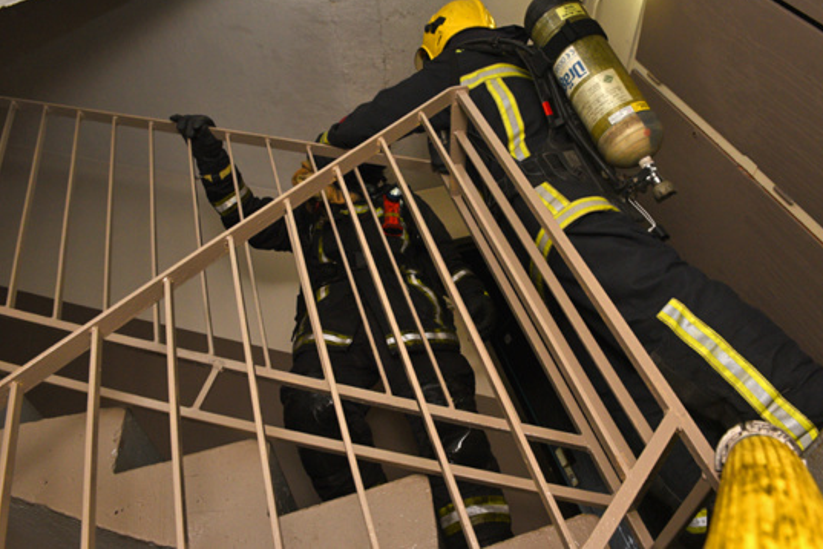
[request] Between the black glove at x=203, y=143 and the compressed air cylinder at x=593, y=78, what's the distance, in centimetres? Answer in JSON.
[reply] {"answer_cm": 117.6}
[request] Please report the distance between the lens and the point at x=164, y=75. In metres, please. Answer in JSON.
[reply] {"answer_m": 2.477}
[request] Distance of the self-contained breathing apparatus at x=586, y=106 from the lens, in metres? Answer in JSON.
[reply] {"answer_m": 1.802}
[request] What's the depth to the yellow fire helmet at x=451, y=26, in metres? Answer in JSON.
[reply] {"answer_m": 2.114}
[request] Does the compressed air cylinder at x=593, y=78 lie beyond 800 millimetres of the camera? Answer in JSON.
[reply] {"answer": true}
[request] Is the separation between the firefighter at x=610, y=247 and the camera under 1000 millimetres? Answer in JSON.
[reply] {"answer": false}
